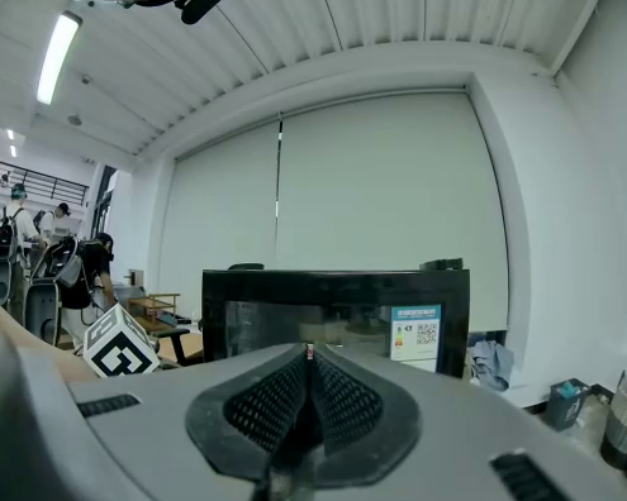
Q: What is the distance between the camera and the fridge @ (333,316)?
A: 26.1 cm
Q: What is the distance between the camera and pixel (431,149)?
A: 119.9 cm
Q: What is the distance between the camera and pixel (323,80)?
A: 133.5 cm
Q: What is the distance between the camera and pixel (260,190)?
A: 168.0 cm
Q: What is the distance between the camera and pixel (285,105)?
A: 158.3 cm
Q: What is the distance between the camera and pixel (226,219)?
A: 179.1 cm
